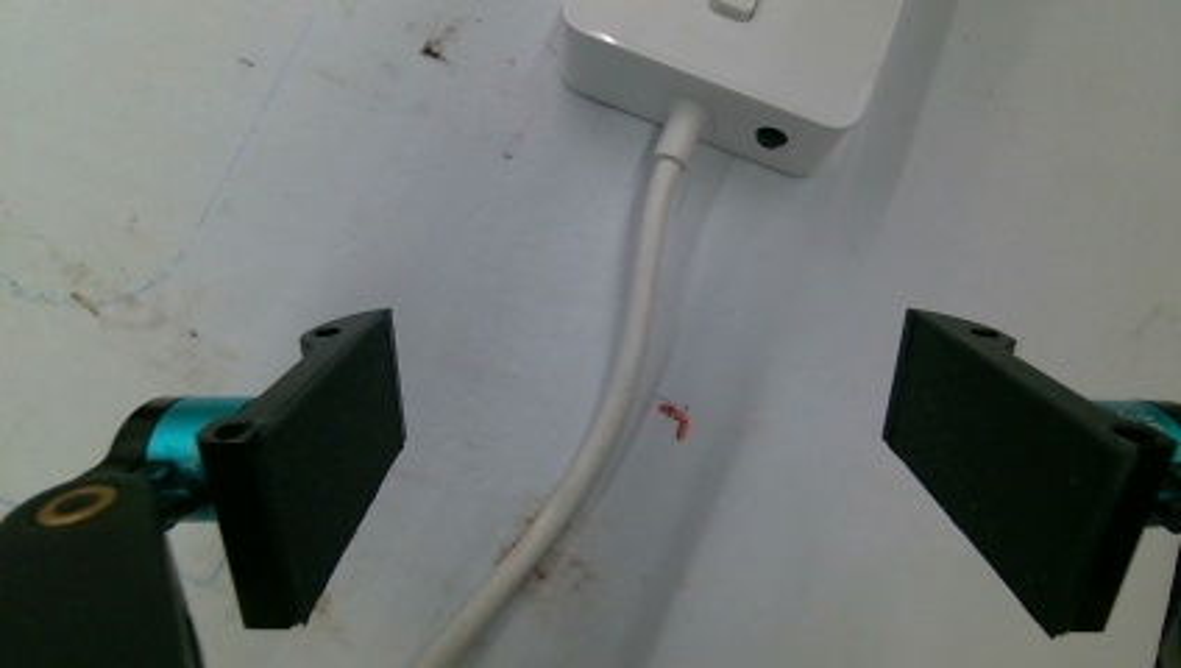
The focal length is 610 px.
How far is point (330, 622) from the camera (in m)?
0.16
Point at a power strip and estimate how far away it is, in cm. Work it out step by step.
Position in the image: (770, 59)
Edges: (572, 87), (873, 87)
Size in pixels = 873 - 572 = 301 px
True size: about 8.4 cm
Depth = focal length * true size / size in pixels = 610 * 8.4 / 301 = 17.0 cm
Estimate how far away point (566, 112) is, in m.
0.19
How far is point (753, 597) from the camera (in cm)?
16.3
